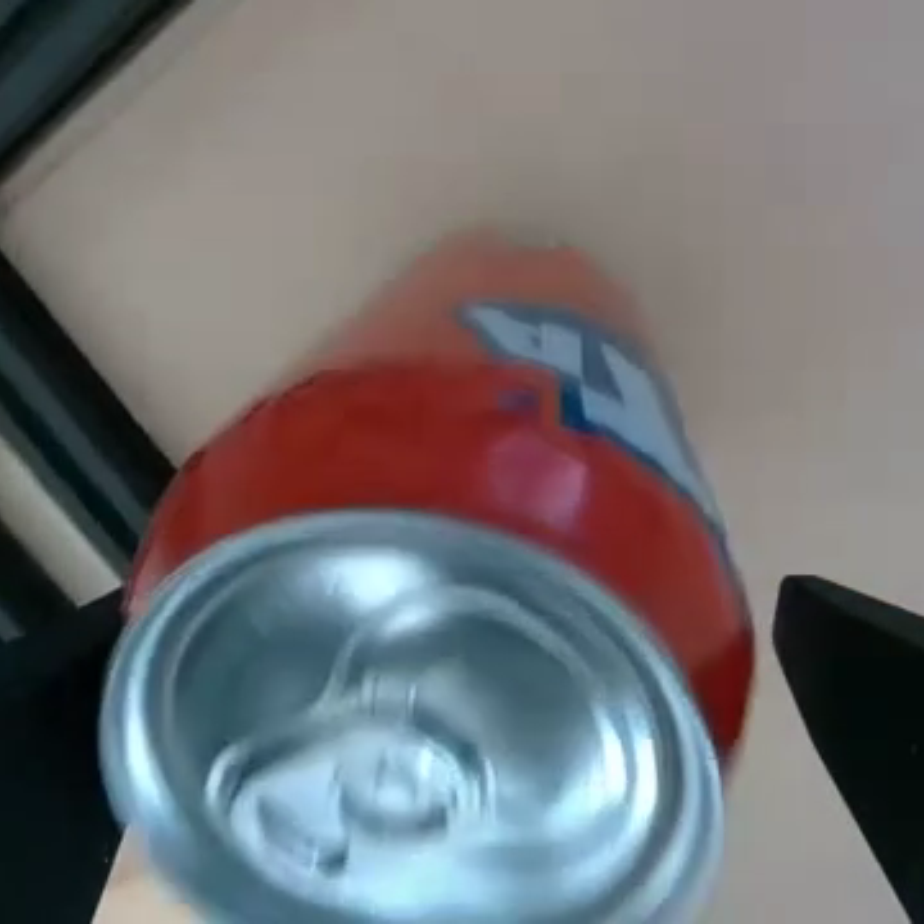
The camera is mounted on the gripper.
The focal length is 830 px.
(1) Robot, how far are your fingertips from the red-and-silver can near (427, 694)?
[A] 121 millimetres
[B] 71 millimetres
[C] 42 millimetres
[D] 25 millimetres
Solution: [C] 42 millimetres
